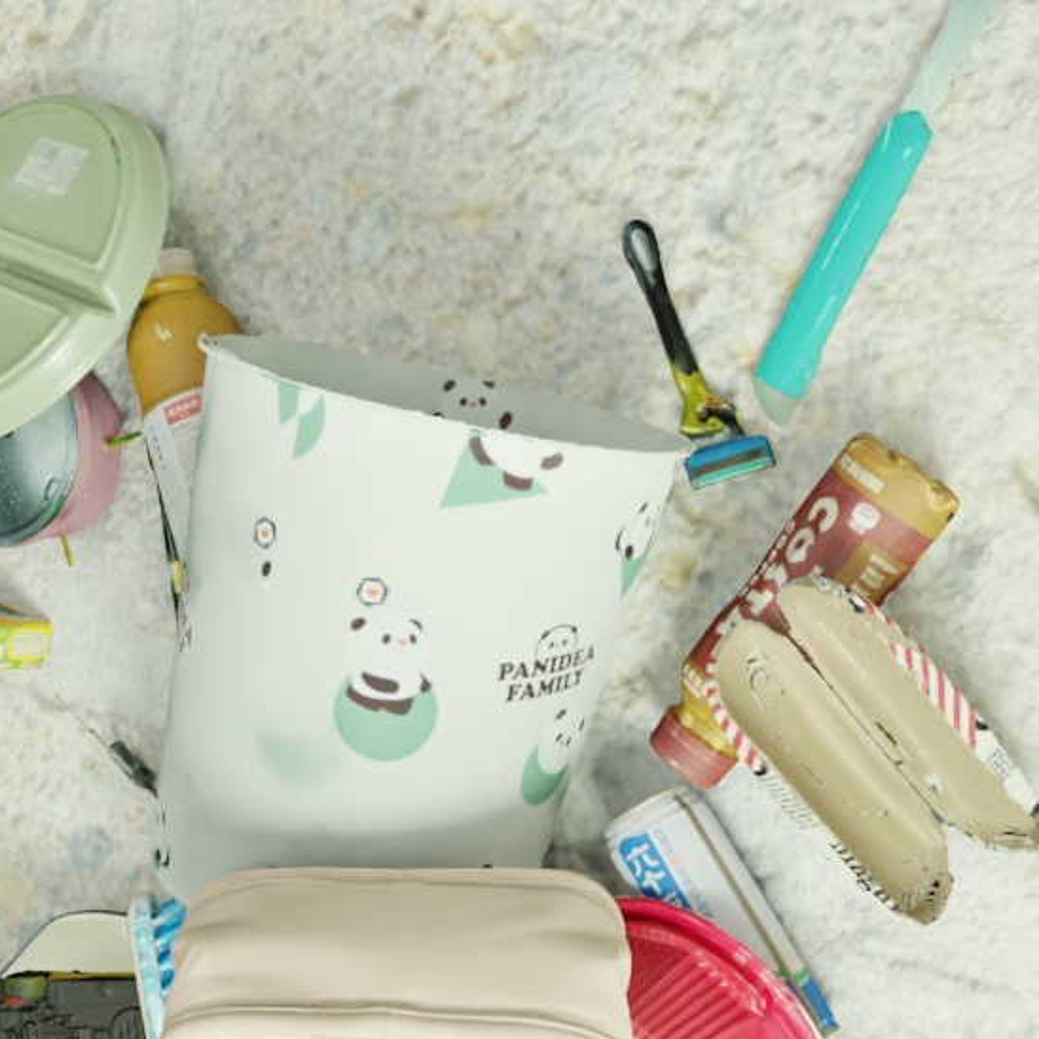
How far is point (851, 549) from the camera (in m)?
0.771
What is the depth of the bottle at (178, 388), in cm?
94.7
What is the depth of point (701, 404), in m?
0.832
